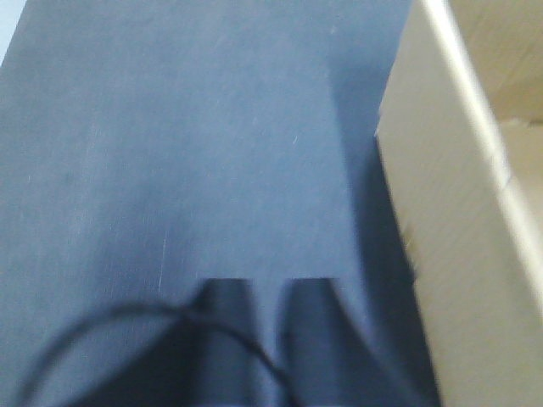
The picture puts point (x=187, y=46) at a depth of 22.0 in.
Of the two, point (x=354, y=210) and point (x=351, y=59), the one nearest the camera is point (x=354, y=210).
Point (x=365, y=241) sits 16.7 in from the camera.
A string stretched from point (x=351, y=59) to point (x=380, y=155) would measure 5.9 in.
In this image, the depth of point (x=192, y=194) is roughly 17.9 in.
The camera depth at point (x=323, y=120) is 19.6 in.
The distance between the lens and point (x=380, y=155) is 18.5 in.
The vector from point (x=187, y=46) to point (x=365, y=241) has a length of 13.6 in.
